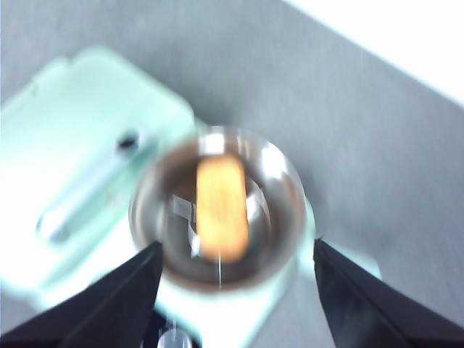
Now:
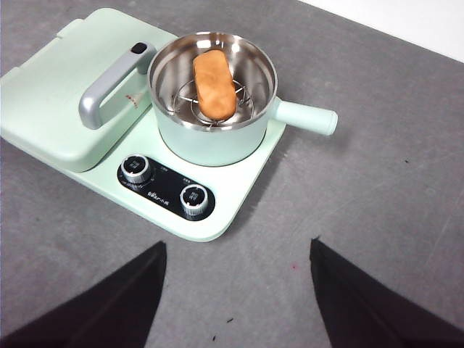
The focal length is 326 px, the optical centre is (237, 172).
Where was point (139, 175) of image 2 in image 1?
hidden
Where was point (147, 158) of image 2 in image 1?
hidden
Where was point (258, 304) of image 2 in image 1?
out of view
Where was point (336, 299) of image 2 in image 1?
on the gripper
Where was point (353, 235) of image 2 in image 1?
out of view
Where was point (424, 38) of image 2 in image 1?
out of view
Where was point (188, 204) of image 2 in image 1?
out of view
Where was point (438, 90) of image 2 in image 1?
out of view
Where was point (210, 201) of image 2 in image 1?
out of view
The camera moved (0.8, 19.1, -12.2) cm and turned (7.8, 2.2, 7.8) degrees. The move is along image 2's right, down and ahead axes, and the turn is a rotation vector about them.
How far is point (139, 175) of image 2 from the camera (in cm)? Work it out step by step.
Match in image 1: hidden, so can't triangulate
Estimated depth ≈ 39.5 cm
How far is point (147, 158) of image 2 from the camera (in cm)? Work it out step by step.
Match in image 1: hidden, so can't triangulate
Estimated depth ≈ 42.7 cm
